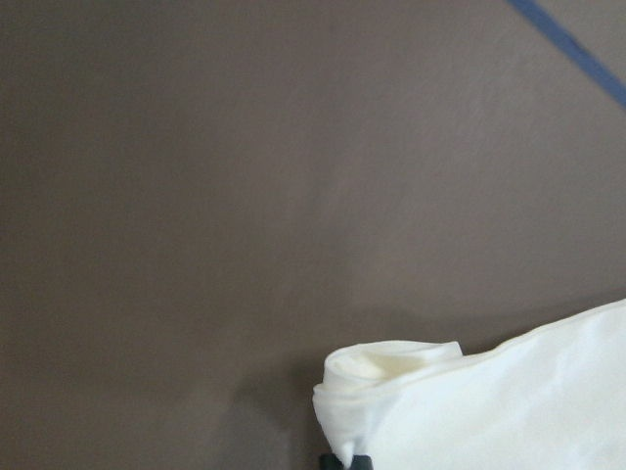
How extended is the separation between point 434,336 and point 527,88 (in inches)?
4.84

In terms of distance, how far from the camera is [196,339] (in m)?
0.170

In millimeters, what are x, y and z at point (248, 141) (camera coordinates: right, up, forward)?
(-25, 38, 178)

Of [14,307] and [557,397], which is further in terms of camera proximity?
[557,397]

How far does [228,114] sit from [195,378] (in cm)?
10.1

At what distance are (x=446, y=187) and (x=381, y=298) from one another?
0.057 meters

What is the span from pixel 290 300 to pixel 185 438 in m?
0.063

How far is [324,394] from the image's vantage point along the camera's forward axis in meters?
0.159

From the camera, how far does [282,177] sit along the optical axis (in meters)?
0.181

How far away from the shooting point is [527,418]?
0.194 meters

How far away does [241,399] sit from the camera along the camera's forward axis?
173 mm

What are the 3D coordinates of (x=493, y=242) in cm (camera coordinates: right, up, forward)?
(8.1, -0.2, 20.5)

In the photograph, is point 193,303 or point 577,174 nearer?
point 193,303

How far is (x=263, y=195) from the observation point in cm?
17.9

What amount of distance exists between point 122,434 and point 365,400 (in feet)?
0.287

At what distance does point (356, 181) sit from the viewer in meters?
0.189

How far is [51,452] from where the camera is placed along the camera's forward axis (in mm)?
156

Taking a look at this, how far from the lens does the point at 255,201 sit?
17.8 cm

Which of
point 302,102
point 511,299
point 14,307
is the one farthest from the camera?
point 511,299

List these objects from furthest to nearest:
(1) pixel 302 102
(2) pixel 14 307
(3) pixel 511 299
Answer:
(3) pixel 511 299 > (1) pixel 302 102 > (2) pixel 14 307

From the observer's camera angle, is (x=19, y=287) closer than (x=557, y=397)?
Yes

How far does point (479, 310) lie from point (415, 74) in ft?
0.352

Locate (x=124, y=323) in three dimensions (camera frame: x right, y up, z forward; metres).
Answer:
(-0.068, -0.031, 0.164)
